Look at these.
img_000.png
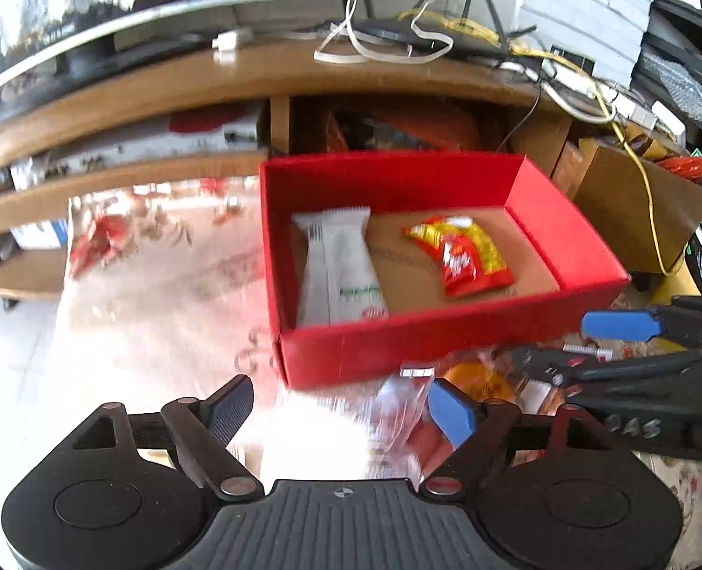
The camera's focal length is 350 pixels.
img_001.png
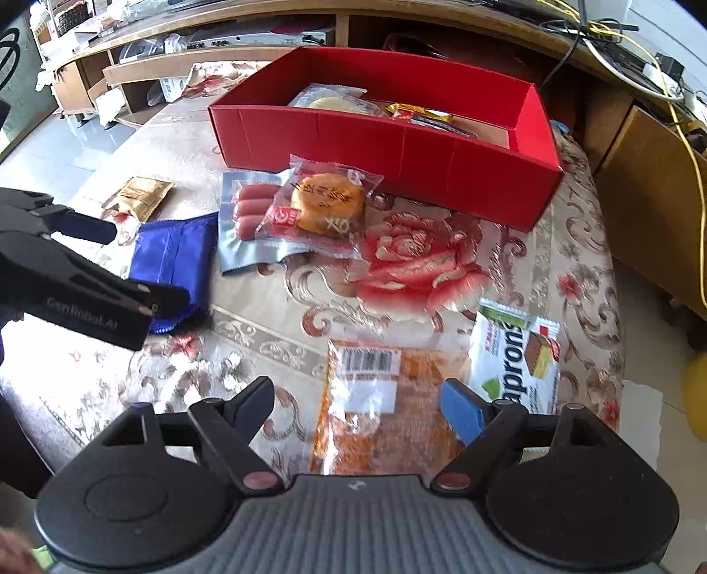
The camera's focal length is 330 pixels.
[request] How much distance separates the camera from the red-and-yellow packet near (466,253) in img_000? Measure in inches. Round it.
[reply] 11in
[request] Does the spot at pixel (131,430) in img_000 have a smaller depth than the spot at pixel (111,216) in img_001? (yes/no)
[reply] yes
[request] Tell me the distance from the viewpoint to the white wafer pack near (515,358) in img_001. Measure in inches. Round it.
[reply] 7in
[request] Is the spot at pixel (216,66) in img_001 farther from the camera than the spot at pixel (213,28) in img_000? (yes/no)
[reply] no
